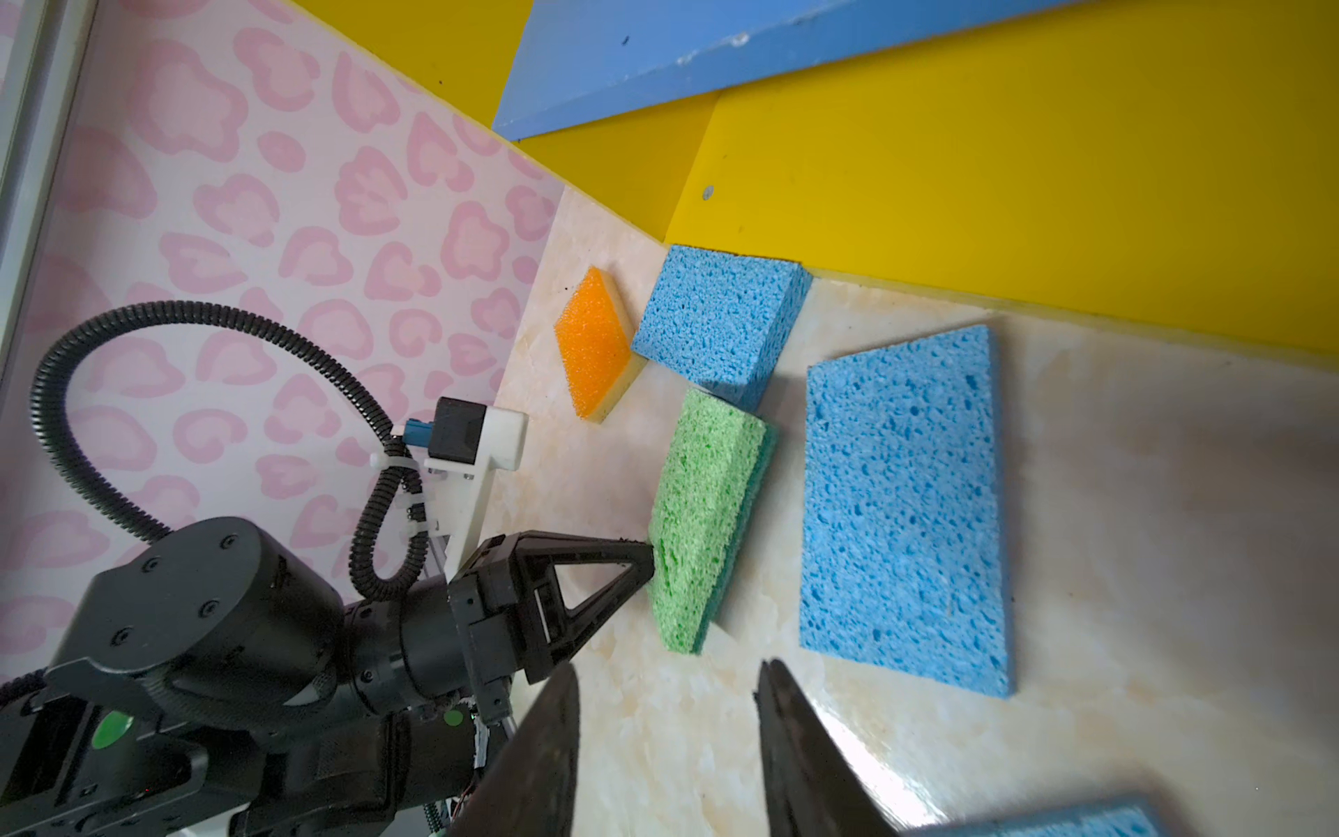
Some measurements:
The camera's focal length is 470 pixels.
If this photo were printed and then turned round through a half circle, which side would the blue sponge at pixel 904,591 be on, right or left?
Left
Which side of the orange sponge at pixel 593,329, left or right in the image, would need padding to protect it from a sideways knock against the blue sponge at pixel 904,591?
Right
